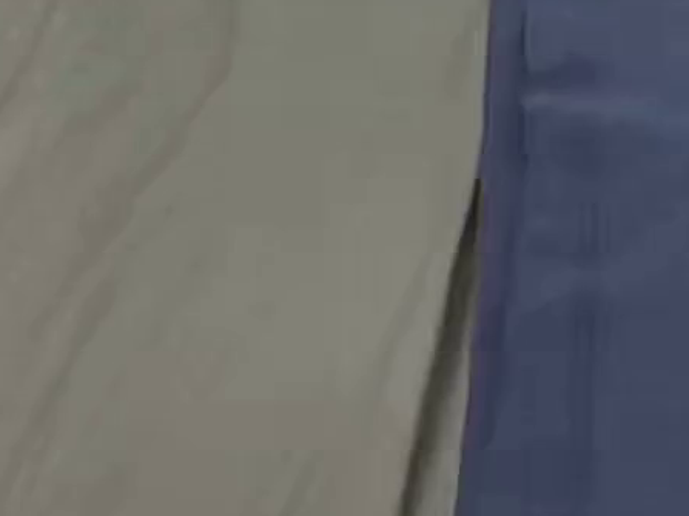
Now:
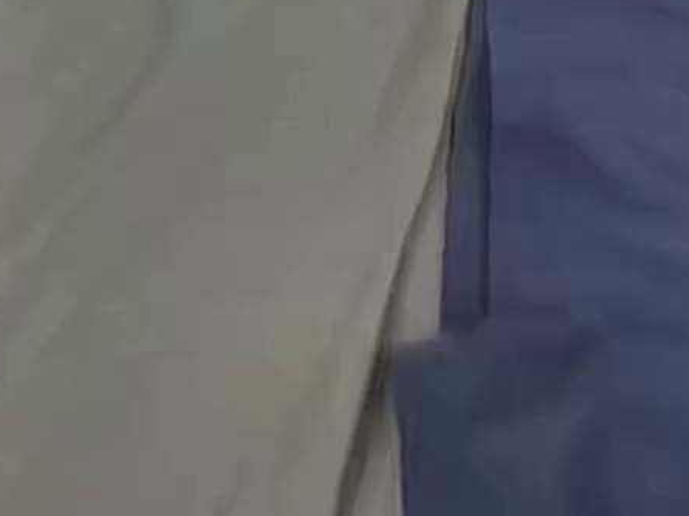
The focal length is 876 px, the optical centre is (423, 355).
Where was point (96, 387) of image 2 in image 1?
[173, 386]
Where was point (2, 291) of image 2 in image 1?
[87, 306]
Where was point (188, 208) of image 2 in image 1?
[260, 195]
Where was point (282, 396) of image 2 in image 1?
[355, 371]
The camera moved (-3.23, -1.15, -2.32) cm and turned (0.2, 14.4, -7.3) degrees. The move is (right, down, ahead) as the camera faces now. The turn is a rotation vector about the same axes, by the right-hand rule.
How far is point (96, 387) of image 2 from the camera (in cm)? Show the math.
Match in image 1: (173, 386)
Lens distortion: too large to triangulate
Estimated depth ≈ 22.4 cm
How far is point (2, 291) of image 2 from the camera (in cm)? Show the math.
Match in image 1: (87, 306)
Lens distortion: too large to triangulate
Estimated depth ≈ 24.2 cm
